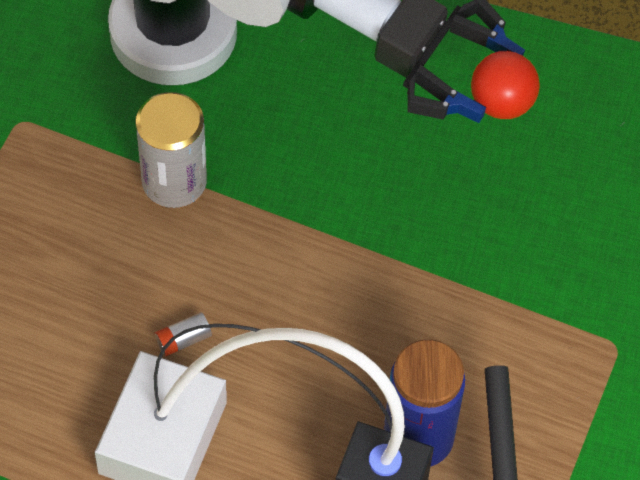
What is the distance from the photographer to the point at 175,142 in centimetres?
208.0

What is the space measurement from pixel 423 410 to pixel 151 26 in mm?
537

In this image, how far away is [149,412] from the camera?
2014 millimetres

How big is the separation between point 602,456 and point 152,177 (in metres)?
0.52

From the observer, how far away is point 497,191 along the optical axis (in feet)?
7.23

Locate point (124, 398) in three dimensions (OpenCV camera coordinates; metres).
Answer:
(-0.183, 0.149, 2.021)

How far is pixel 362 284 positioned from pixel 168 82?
306 millimetres

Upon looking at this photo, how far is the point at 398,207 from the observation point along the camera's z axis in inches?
86.28

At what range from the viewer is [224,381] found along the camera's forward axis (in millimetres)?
2033

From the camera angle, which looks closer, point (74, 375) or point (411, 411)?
point (411, 411)

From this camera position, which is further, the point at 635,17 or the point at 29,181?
the point at 635,17

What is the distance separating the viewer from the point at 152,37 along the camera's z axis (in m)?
2.23

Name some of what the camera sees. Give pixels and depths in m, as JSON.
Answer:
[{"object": "can", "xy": [172, 149], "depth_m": 2.080}]

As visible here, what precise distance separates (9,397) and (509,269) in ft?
1.68

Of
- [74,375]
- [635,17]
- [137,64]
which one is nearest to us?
[74,375]

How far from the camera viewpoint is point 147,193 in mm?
2180

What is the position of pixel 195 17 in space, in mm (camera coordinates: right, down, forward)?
(-128, -228, 2209)

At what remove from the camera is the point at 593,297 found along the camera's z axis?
84.54 inches
